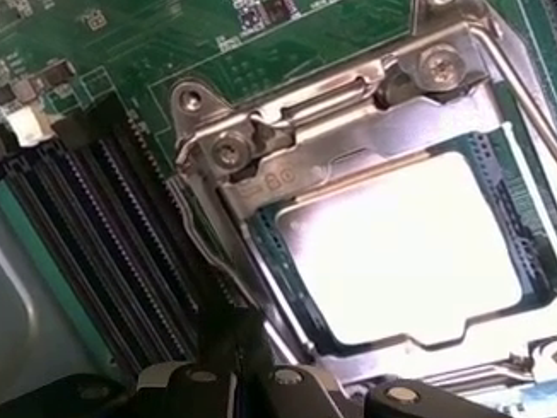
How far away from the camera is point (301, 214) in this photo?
0.150 m

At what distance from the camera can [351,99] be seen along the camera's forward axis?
138mm

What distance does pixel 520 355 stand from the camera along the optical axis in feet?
0.537

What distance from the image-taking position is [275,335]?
0.567 ft

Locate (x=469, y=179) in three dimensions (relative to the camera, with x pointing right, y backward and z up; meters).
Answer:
(0.038, -0.142, 0.006)

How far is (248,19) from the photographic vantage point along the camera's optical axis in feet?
0.458

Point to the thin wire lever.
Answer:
(222, 265)

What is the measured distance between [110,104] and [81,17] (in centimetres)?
2.1

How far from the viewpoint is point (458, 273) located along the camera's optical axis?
15.1cm

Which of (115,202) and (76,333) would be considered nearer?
(115,202)

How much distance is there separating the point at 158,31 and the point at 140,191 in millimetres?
39

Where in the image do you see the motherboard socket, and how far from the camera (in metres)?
(405, 121), 0.137 metres

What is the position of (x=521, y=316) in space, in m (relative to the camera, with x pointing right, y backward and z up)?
(0.051, -0.155, -0.023)

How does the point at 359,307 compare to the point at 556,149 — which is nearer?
the point at 556,149

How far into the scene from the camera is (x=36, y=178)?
0.522 ft

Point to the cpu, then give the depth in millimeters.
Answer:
[419,246], 149 millimeters

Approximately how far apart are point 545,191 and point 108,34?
98 mm

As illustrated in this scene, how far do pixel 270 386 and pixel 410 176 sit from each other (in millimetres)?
55

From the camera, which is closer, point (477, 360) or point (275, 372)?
point (275, 372)

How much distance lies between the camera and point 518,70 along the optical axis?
0.134 m
